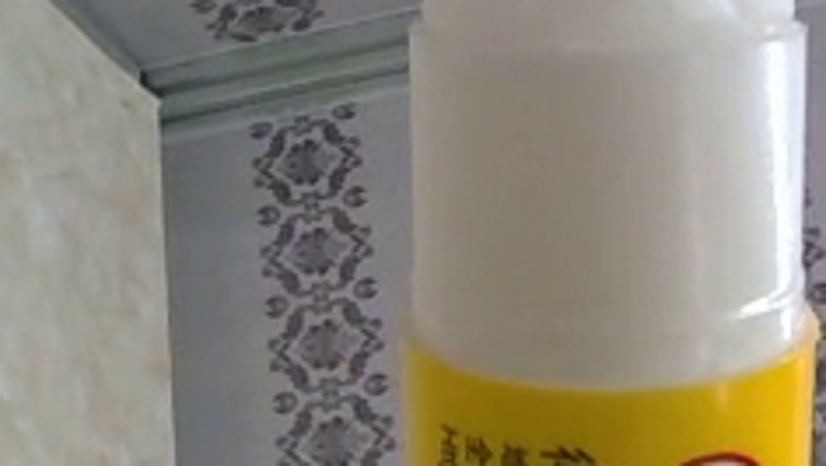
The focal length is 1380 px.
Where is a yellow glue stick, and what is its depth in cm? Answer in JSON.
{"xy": [607, 61], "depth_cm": 7.1}
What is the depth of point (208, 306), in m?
0.846
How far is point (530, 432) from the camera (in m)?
0.074
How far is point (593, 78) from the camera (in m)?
0.071
